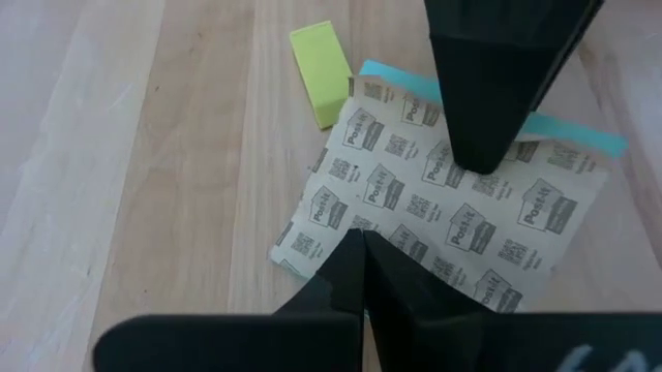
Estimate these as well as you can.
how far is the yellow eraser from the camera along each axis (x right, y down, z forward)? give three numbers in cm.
(-0.3, -4.1, 11.5)

